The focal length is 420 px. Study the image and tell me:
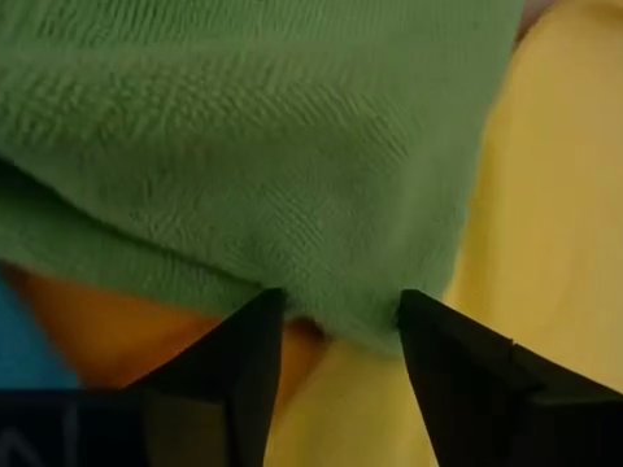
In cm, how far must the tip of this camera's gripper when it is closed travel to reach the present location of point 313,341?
1.6

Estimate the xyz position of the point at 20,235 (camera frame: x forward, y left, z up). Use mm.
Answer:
(92, 65, 0)

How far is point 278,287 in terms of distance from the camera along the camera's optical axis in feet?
0.335

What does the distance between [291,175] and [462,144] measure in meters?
0.059

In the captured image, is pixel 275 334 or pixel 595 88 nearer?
pixel 275 334

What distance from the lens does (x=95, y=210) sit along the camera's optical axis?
0.304 feet

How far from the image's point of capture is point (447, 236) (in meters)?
0.127

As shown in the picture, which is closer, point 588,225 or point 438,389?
point 438,389

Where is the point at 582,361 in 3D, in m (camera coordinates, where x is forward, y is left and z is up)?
(0.176, -0.114, -0.054)

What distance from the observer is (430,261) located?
4.91 inches

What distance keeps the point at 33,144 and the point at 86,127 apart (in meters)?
0.011

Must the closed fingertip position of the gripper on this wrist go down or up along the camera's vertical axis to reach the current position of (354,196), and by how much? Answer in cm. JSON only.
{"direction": "up", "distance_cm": 2.9}

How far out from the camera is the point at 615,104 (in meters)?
0.176

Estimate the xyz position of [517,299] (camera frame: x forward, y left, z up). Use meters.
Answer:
(0.157, -0.077, -0.025)

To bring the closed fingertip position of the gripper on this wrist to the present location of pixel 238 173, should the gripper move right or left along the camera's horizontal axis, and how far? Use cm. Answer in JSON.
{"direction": "left", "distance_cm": 2.6}

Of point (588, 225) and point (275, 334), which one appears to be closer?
point (275, 334)

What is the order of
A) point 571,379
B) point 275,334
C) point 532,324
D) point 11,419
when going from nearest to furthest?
point 11,419 < point 571,379 < point 275,334 < point 532,324

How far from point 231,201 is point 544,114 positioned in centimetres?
12.9

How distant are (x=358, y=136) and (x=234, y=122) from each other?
0.030 meters

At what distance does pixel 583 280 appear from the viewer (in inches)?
6.87

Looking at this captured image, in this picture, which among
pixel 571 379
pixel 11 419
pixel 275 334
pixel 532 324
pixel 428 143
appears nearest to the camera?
pixel 11 419

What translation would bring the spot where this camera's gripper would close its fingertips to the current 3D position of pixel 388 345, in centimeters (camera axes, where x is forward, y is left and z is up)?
(0.9, -1.2, -1.2)

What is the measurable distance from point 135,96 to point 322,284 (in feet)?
0.199

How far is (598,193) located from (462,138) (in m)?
0.091

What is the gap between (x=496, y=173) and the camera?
5.89 inches

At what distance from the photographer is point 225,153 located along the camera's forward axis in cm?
9.2

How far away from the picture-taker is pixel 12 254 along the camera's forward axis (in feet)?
0.300
